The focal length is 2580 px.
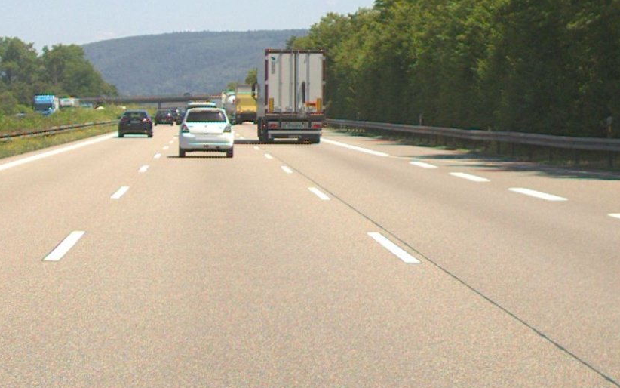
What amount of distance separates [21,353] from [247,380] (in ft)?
6.83

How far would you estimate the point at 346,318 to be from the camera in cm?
1905

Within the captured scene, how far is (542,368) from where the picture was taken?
1533 cm

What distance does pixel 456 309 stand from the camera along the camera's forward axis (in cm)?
1986

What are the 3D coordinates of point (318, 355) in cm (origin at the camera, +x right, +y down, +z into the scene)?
(5, 99, 1604)

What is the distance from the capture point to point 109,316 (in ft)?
62.0

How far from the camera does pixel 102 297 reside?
20769mm

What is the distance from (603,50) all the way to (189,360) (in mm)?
63772

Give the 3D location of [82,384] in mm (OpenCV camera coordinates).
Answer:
(-1260, 1046, 14301)

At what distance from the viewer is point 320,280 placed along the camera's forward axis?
2298cm

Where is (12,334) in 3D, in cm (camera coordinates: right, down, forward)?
(-199, 93, 1724)

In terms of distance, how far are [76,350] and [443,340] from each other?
2563mm

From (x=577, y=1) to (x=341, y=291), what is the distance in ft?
195

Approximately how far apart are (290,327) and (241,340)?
1.23 m

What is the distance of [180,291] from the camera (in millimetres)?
21165

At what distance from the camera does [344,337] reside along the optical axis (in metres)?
17.5

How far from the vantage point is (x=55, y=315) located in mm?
18968
